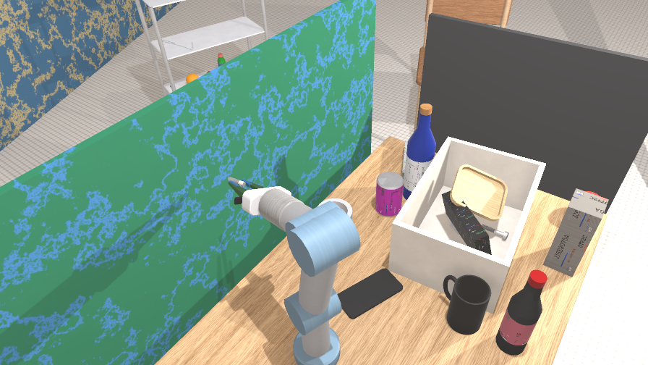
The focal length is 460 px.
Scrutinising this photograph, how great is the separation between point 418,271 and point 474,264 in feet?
0.50

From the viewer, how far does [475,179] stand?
3.954ft

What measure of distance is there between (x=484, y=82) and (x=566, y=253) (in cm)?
66.7

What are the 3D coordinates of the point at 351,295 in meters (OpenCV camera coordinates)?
(0.066, 0.268, 1.092)

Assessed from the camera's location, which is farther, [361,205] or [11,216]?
[361,205]

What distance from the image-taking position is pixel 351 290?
1101 millimetres

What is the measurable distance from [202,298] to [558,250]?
88.7 centimetres

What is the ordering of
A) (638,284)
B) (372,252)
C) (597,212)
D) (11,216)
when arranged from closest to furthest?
(11,216) < (597,212) < (372,252) < (638,284)

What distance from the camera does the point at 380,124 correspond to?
2793 mm

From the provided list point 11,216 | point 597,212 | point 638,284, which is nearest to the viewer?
point 11,216

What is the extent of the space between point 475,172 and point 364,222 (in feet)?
1.07

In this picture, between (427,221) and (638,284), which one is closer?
(427,221)

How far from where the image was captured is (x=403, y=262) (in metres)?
1.10

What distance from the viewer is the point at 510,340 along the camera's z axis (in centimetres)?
94.3

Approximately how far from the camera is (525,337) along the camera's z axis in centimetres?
92.5

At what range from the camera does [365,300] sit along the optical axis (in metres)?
1.08

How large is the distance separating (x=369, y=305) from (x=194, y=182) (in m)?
0.49

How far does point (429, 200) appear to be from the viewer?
1.27m

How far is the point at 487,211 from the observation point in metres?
1.17

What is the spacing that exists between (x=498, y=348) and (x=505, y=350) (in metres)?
0.02

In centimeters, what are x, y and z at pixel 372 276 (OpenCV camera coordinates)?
(12.0, 23.1, 113.1)

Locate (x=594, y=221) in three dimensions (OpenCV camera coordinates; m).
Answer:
(0.588, 0.086, 0.996)

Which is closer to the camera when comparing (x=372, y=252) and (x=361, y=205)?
(x=372, y=252)
